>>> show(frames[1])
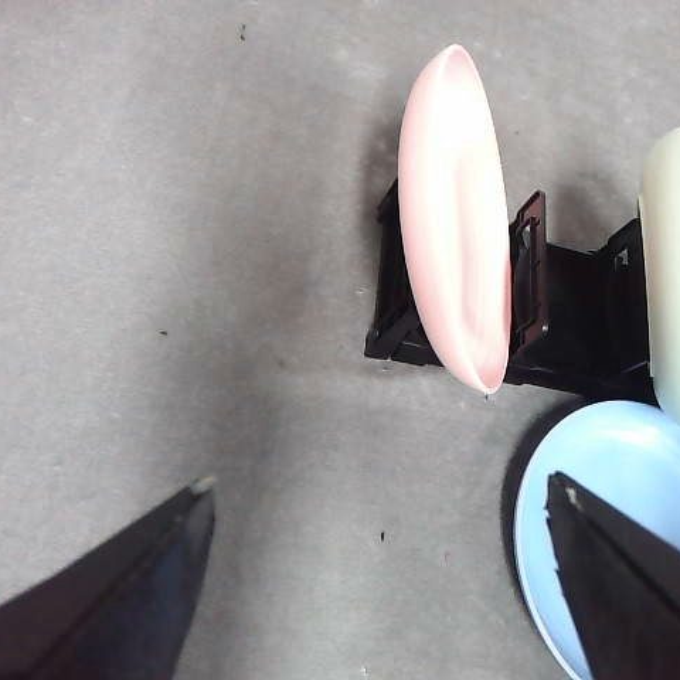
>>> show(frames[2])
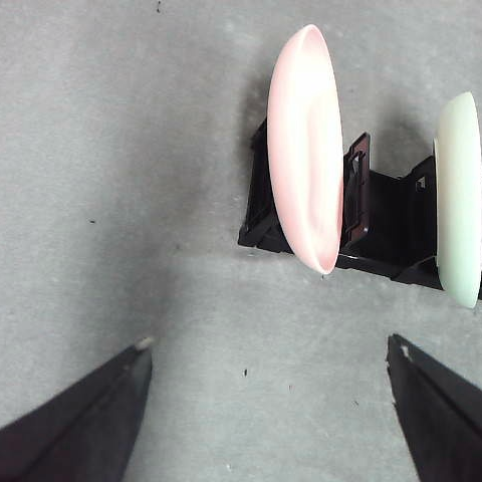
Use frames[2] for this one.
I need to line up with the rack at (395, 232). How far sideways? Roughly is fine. Probably 13 cm to the right.
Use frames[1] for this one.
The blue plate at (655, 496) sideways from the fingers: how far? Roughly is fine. Roughly 19 cm to the right.
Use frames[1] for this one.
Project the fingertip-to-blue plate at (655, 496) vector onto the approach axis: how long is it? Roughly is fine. The blue plate at (655, 496) is 28 cm ahead.
